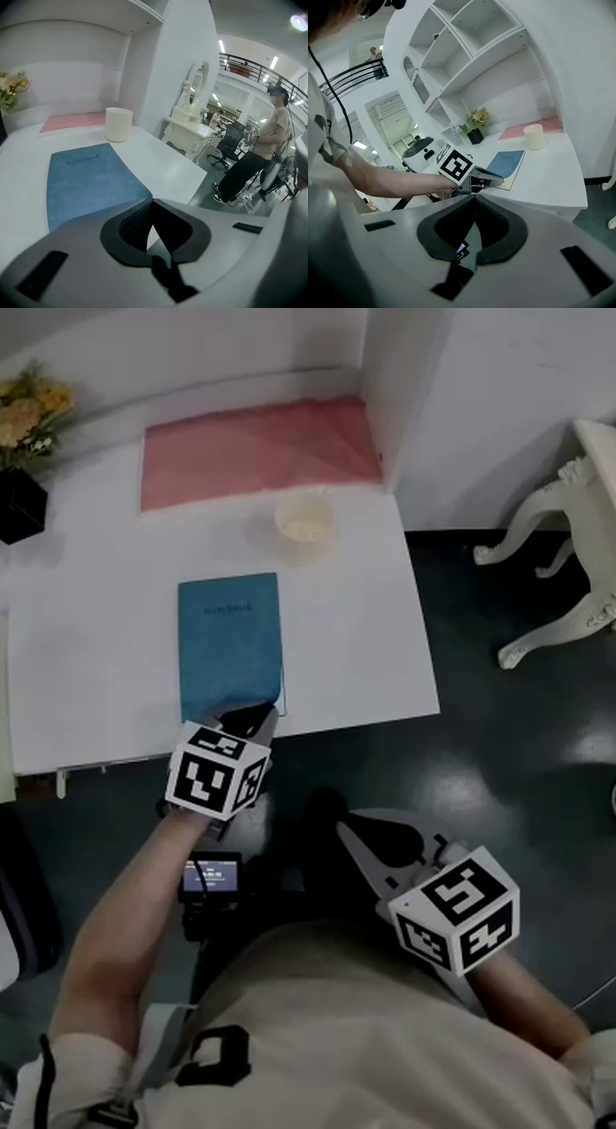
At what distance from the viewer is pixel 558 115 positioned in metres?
0.334

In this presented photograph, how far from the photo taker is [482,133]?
34.65 inches

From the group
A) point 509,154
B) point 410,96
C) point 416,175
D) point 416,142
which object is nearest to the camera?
point 416,175

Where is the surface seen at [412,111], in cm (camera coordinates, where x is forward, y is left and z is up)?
(162.7, 98.5, 83.2)

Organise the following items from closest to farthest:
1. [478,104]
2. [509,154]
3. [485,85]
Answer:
1. [509,154]
2. [485,85]
3. [478,104]

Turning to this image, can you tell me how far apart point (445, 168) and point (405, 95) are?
2052 mm

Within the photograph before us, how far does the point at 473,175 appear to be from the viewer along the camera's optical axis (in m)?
0.209

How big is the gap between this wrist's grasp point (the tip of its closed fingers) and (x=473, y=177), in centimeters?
10.6

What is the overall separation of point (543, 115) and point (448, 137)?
35.19 inches

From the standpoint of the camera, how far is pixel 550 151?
0.257m

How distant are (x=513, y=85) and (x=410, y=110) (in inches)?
75.55

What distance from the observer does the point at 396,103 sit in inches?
92.74

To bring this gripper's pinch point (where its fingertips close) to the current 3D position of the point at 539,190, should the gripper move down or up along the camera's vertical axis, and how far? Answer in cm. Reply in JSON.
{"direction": "down", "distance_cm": 5.5}

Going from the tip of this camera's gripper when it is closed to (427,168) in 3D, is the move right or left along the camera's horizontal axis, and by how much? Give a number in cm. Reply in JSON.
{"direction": "left", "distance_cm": 29.7}

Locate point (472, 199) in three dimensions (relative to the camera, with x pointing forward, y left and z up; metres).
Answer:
(0.101, -0.011, -0.054)

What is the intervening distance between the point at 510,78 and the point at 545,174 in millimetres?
631

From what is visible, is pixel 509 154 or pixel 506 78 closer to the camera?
pixel 509 154

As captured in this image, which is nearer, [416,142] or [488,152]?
[488,152]

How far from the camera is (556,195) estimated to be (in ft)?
0.477

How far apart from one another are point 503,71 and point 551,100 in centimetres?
37.5

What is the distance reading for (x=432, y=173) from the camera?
0.625 metres

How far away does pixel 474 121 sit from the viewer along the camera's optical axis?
74.8 centimetres

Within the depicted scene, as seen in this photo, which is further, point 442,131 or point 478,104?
point 442,131

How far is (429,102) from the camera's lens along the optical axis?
29.14 inches

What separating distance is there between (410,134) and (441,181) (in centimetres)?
481.0

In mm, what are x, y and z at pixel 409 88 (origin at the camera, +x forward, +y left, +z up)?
(1262, 925, 1091)

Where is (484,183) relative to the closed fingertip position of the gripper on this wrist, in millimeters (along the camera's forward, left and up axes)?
(121, -48, -28)
